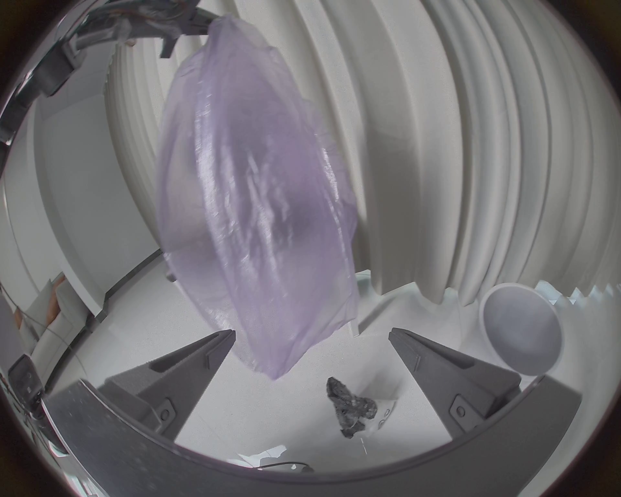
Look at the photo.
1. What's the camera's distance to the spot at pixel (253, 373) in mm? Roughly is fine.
475
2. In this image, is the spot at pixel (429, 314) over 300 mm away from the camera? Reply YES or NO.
YES
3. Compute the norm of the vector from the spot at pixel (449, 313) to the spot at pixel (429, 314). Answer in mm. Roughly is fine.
74
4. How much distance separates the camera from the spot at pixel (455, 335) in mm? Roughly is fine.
385
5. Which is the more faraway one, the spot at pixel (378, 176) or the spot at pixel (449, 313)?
spot at pixel (449, 313)
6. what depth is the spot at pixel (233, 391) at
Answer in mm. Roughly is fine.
425
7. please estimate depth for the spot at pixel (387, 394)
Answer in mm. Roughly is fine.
334
